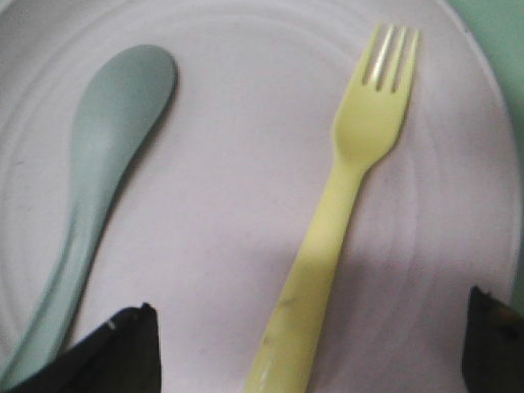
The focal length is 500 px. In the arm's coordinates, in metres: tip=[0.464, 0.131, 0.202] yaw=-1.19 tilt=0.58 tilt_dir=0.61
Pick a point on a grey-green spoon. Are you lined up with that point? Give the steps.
Grey-green spoon: at (126, 97)
Spot straight below the gripper: (339, 326)
Error right in the picture ≈ -0.077 m
Error up in the picture ≈ 0.089 m
Picture right, in the arm's axes = (cos(yaw), sin(yaw)) = (cos(-1.19), sin(-1.19)) = (0.372, -0.928)
Picture up, in the arm's axes = (-sin(yaw), cos(yaw)) = (0.928, 0.372)
Move = error right * picture right + error up * picture up = -0.077 * (0.372, -0.928) + 0.089 * (0.928, 0.372) = (0.054, 0.105) m
Goal = tip + move = (0.464, 0.131) + (0.054, 0.105) = (0.518, 0.236) m
Distance to move = sqrt(0.054^2 + 0.105^2) = 0.118 m
Lined up (within 0.02 m)? 0.118 >= 0.02, so no
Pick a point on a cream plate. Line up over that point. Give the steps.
Cream plate: at (213, 214)
Spot straight below the gripper: (339, 326)
Error right in the picture ≈ -0.048 m
Error up in the picture ≈ 0.045 m
Picture right, in the arm's axes = (cos(yaw), sin(yaw)) = (cos(-1.19), sin(-1.19)) = (0.372, -0.928)
Picture up, in the arm's axes = (-sin(yaw), cos(yaw)) = (0.928, 0.372)
Move = error right * picture right + error up * picture up = -0.048 * (0.372, -0.928) + 0.045 * (0.928, 0.372) = (0.024, 0.061) m
Goal = tip + move = (0.464, 0.131) + (0.024, 0.061) = (0.488, 0.192) m
Distance to move = sqrt(0.024^2 + 0.061^2) = 0.066 m
Lined up before the move (within 0.02 m)? 0.066 >= 0.02, so no
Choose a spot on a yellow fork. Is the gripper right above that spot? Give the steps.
Yellow fork: at (368, 120)
Spot straight below the gripper: (339, 326)
Error right in the picture ≈ 0.015 m
Error up in the picture ≈ 0.077 m
Picture right, in the arm's axes = (cos(yaw), sin(yaw)) = (cos(-1.19), sin(-1.19)) = (0.372, -0.928)
Picture up, in the arm's axes = (-sin(yaw), cos(yaw)) = (0.928, 0.372)
Move = error right * picture right + error up * picture up = 0.015 * (0.372, -0.928) + 0.077 * (0.928, 0.372) = (0.077, 0.015) m
Goal = tip + move = (0.464, 0.131) + (0.077, 0.015) = (0.541, 0.146) m
Distance to move = sqrt(0.077^2 + 0.015^2) = 0.078 m
Lined up (within 0.02 m)? 0.078 >= 0.02, so no
